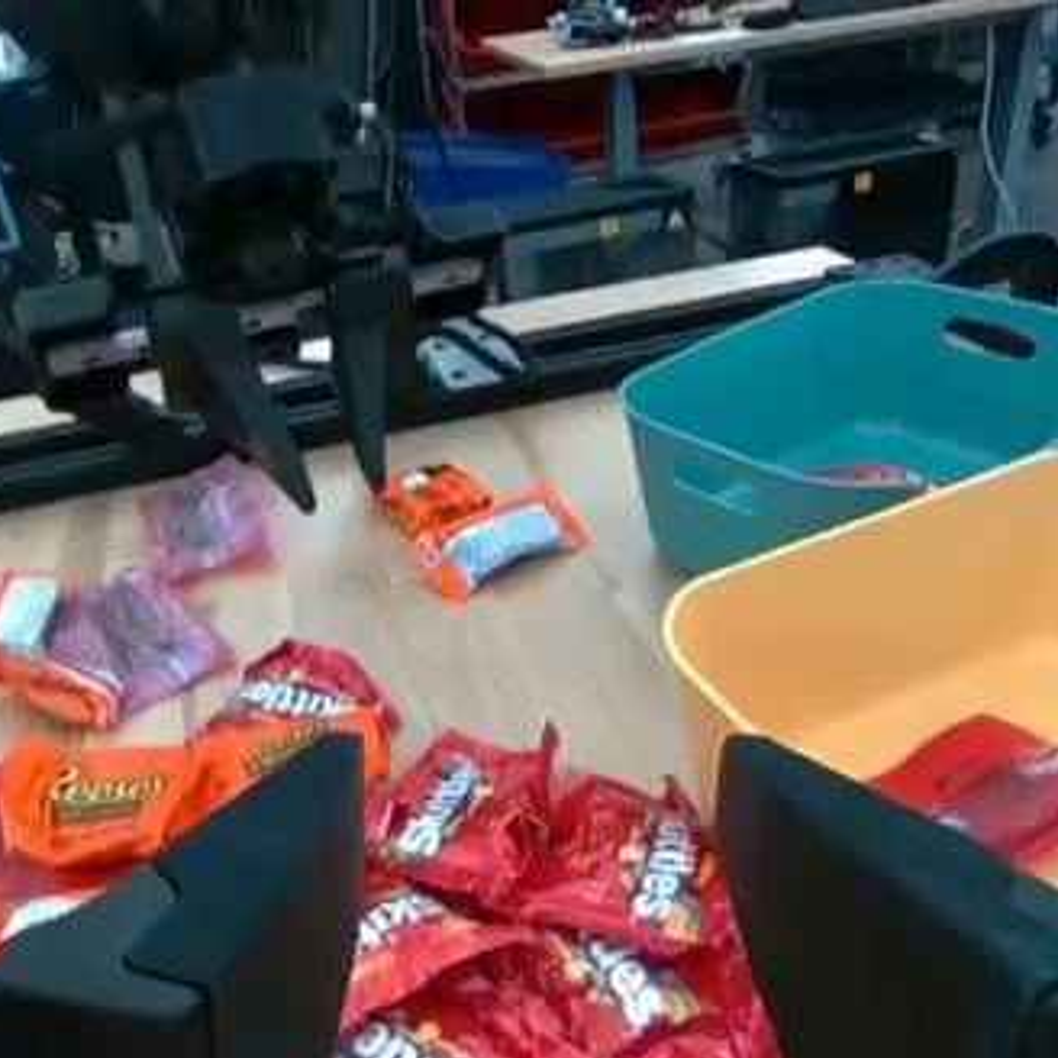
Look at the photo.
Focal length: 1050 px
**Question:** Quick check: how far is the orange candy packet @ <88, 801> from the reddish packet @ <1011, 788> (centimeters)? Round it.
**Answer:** 31 centimeters.

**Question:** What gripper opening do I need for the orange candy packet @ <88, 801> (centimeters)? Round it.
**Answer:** 6 centimeters.

